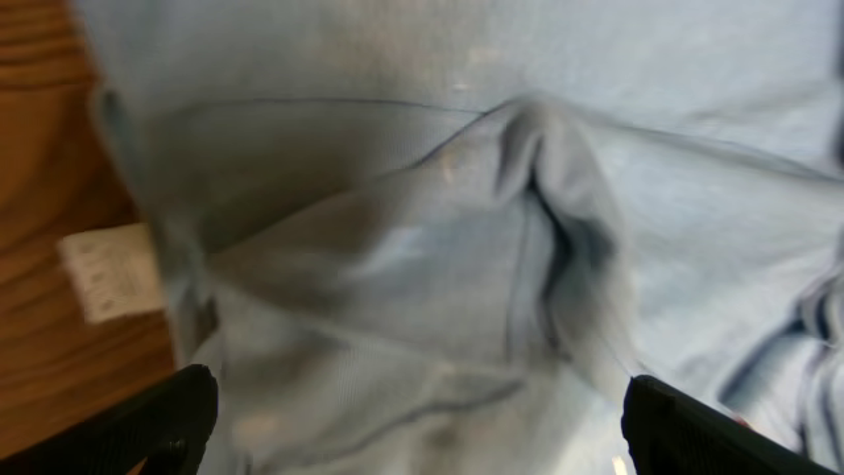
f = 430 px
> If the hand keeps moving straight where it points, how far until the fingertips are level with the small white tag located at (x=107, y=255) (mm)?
37 mm
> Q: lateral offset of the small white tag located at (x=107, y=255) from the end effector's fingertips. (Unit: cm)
9.1 cm left
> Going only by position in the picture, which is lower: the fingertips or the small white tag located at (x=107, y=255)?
the fingertips
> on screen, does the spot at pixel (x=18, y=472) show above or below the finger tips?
below
